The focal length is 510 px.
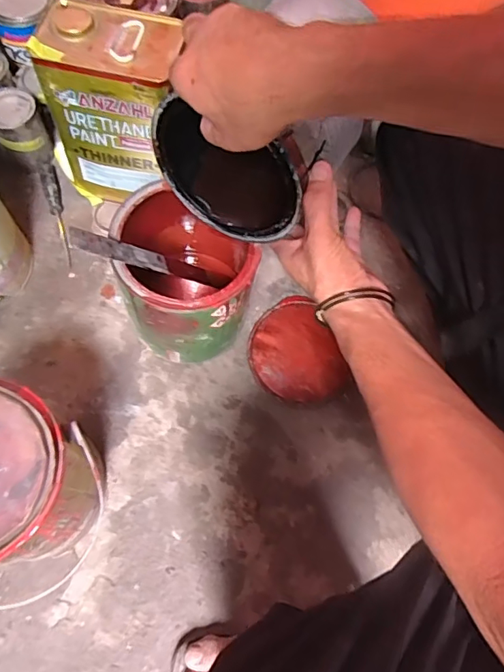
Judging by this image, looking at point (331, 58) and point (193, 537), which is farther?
point (193, 537)

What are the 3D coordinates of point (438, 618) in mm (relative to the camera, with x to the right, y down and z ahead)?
(87, 132, 247)

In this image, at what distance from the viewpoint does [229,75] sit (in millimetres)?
332

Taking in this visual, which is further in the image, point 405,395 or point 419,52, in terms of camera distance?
point 405,395

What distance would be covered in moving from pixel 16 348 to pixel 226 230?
0.342 m

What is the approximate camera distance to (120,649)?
572 mm

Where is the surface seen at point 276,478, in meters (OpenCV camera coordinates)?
(0.030, 0.181, 0.657)

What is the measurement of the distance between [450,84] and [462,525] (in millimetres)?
235

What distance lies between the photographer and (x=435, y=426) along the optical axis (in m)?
0.313

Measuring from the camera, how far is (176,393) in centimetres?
68.4

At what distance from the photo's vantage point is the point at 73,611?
0.580 meters

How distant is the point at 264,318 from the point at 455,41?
46.7 centimetres

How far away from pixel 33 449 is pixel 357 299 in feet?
1.006

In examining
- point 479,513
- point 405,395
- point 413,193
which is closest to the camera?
point 479,513

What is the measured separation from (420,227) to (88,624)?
0.555 metres

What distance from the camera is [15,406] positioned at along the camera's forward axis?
0.452 meters

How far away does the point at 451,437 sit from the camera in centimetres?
30.4

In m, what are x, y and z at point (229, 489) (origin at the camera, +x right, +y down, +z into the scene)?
(-0.028, 0.191, 0.648)

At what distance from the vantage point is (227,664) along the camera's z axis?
229mm

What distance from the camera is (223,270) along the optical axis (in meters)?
0.730

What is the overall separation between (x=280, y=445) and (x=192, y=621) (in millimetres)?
225

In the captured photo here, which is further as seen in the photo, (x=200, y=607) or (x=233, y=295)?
(x=200, y=607)

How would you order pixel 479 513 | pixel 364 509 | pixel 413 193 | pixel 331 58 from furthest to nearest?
pixel 364 509 → pixel 413 193 → pixel 331 58 → pixel 479 513
